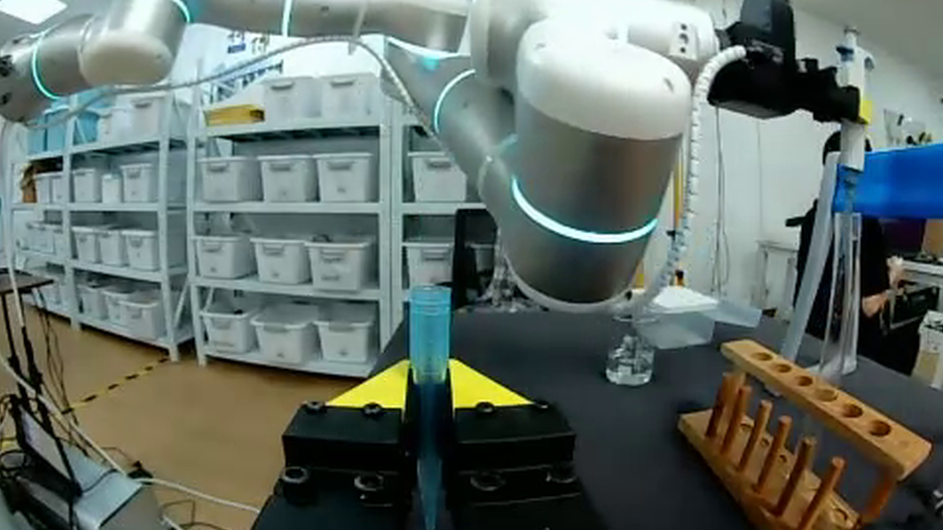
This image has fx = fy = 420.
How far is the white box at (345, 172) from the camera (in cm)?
199.5
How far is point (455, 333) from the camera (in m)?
0.650
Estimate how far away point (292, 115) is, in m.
1.997
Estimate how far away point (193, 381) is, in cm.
185.3
